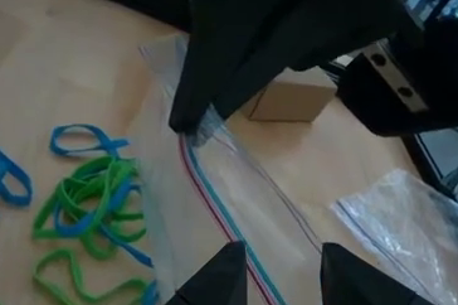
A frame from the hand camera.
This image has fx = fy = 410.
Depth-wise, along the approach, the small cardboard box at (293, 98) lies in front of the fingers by 0.35 meters.
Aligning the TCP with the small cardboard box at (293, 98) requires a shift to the right.
